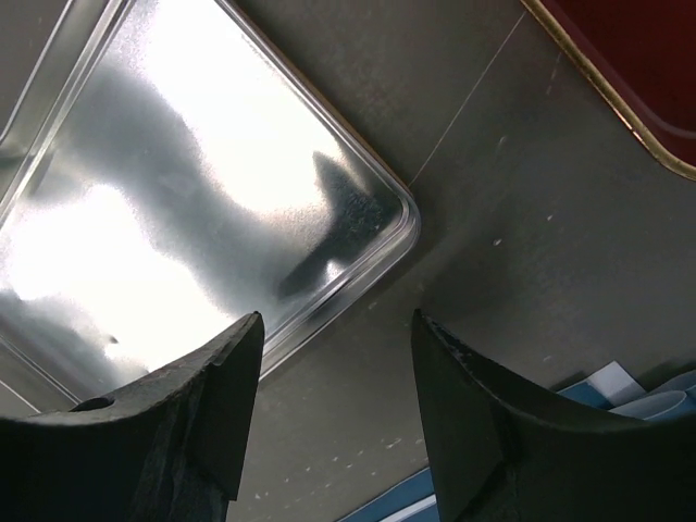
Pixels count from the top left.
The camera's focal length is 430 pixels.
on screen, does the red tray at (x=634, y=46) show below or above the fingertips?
above
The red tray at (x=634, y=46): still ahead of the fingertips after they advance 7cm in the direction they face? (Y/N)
N
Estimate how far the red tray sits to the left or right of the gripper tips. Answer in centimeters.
right: 8cm
